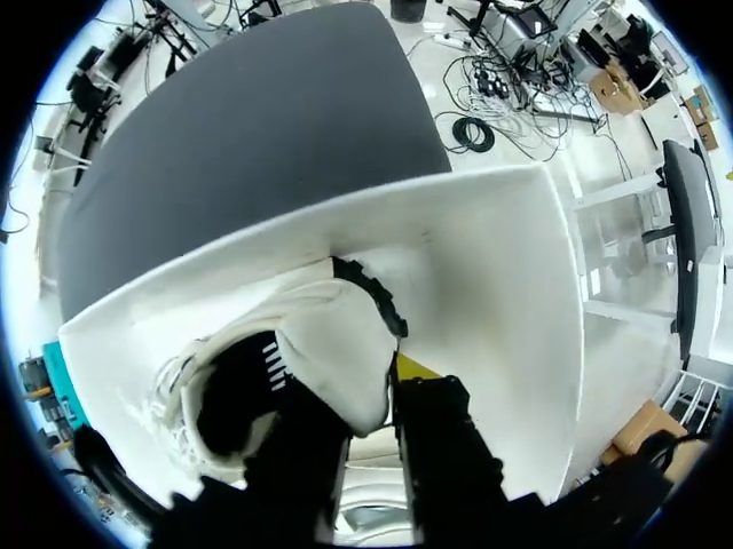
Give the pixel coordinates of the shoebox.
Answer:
[493, 275]

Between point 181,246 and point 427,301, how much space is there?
0.25 meters

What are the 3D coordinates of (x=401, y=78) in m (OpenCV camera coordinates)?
(0.030, -0.193, 0.187)

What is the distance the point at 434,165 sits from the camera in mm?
186

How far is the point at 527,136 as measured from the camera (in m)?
0.91

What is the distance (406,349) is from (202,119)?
341 mm

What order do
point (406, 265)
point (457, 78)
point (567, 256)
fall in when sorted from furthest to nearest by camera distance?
point (457, 78) → point (406, 265) → point (567, 256)

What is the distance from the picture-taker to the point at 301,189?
19.1 centimetres

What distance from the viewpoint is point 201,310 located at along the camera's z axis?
0.19 m

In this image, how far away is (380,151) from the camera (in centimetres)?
18.8

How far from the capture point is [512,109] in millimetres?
902

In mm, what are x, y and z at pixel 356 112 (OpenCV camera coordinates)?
(-14, -144, 188)

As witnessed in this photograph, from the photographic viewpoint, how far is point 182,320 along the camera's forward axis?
19.3 centimetres

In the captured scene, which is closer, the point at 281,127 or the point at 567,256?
the point at 567,256

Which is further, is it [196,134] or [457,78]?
[457,78]

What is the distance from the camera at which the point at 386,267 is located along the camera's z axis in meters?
0.18

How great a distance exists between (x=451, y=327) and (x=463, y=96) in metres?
1.25

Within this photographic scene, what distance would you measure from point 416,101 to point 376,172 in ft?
0.29

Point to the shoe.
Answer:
(325, 348)
